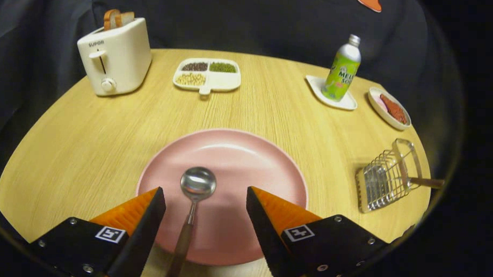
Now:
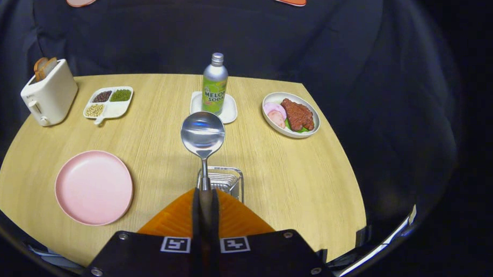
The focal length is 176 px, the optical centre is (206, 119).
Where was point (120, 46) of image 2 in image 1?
[205, 21]
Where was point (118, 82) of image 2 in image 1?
[207, 58]
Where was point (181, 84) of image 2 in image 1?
[285, 67]
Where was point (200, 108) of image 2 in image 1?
[320, 91]
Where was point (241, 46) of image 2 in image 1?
[336, 39]
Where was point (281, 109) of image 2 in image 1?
[382, 103]
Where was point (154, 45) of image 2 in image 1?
[249, 24]
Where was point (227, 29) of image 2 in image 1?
[325, 19]
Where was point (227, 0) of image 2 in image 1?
out of view
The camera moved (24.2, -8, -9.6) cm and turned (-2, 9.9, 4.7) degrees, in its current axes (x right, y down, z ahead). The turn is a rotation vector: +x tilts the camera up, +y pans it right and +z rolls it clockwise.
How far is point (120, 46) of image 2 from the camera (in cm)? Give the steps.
Same point in image 1: (205, 21)
Lens distortion: too large to triangulate
Estimated depth: about 64.7 cm
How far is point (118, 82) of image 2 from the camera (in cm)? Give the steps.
Same point in image 1: (207, 58)
Lens distortion: too large to triangulate
Estimated depth: about 63.2 cm
